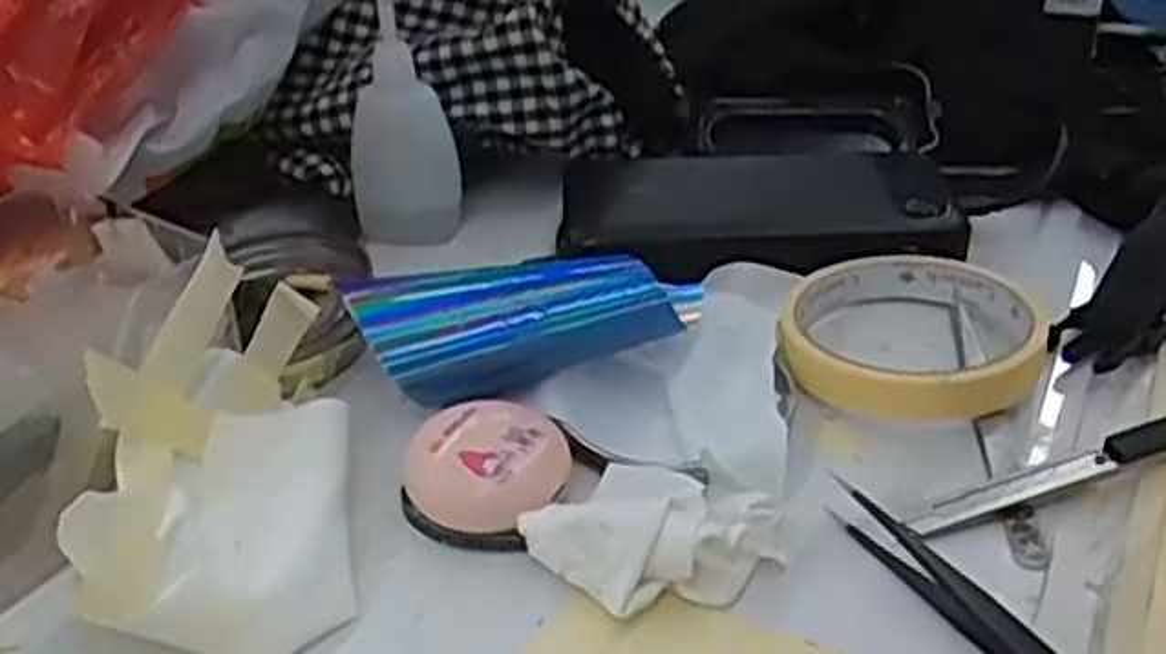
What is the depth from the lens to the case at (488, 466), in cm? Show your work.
Opposite edges: (403, 465), (572, 465)
True size across the line of sight ≈ 5.1 cm
Apparent size = 572 − 403 = 169 px
Focal length ≈ 1170 px
Distance = focal length × true size / apparent size = 1170 × 5.1 / 169 = 35.3 cm
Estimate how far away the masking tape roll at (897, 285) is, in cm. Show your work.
Opposite edges: (778, 330), (1047, 343)
True size across the line of sight ≈ 9.4 cm
Apparent size = √((1047 − 778)² + (343 − 330)²) = 269 px
Distance = focal length × true size / apparent size = 1170 × 9.4 / 269 = 40.9 cm
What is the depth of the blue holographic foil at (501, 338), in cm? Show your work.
Opposite edges: (361, 334), (704, 294)
True size across the line of sight ≈ 11.2 cm
Apparent size = √((704 − 361)² + (334 − 294)²) = 345 px
Distance = focal length × true size / apparent size = 1170 × 11.2 / 345 = 38.0 cm
